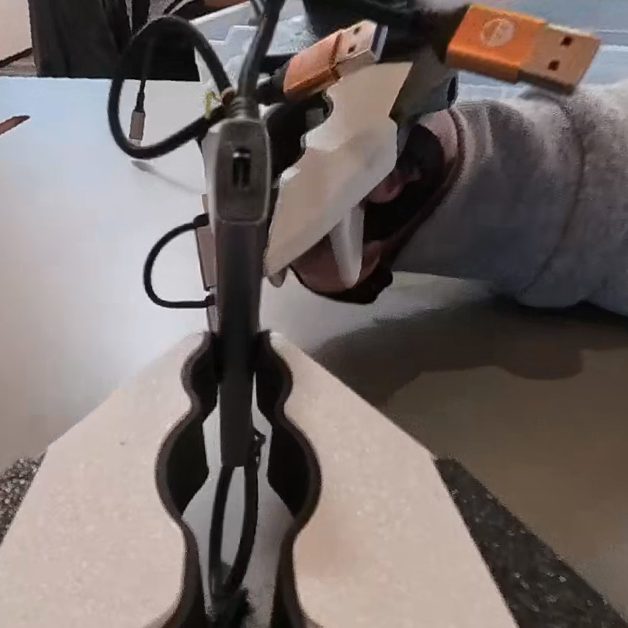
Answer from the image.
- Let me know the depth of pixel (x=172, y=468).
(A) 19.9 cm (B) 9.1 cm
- B
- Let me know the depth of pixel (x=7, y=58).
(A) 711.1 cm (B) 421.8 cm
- B
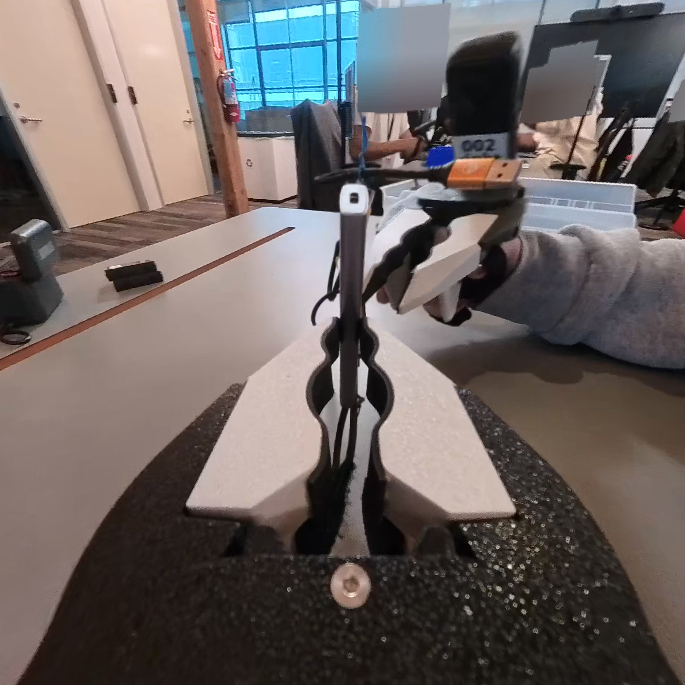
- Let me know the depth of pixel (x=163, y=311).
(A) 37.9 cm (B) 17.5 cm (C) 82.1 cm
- A
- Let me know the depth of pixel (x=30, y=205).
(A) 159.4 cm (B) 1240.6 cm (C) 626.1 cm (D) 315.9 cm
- D
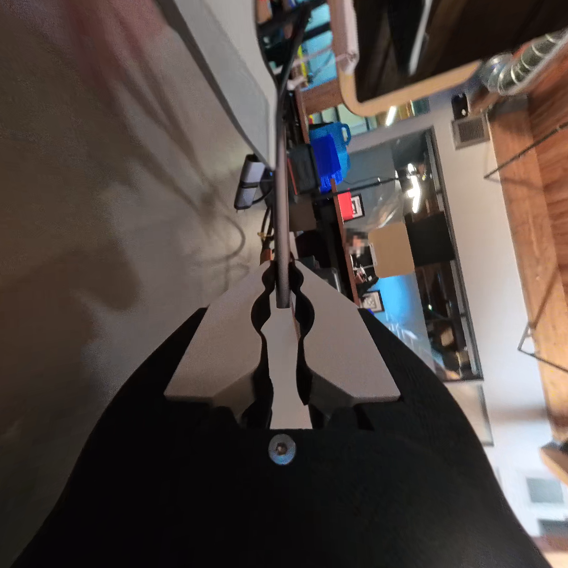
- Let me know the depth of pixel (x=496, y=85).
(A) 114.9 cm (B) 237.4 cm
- B
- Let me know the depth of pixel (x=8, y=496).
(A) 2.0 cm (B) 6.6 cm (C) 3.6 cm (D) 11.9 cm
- B
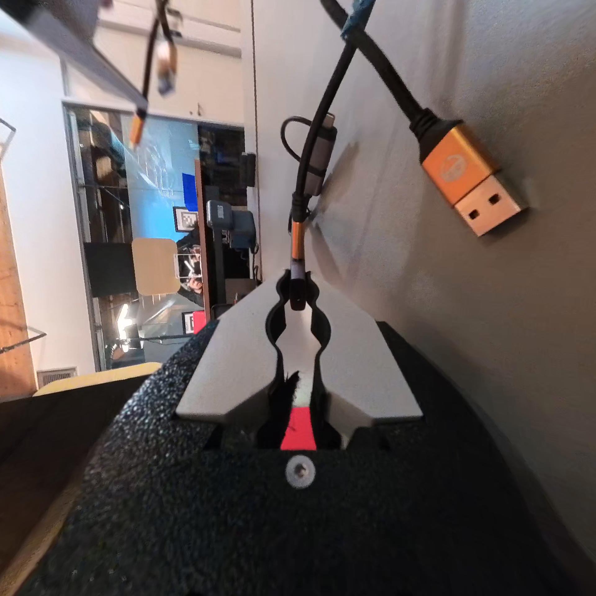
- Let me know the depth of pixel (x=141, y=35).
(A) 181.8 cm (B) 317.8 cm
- B
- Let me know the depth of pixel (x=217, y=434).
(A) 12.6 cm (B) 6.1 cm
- B
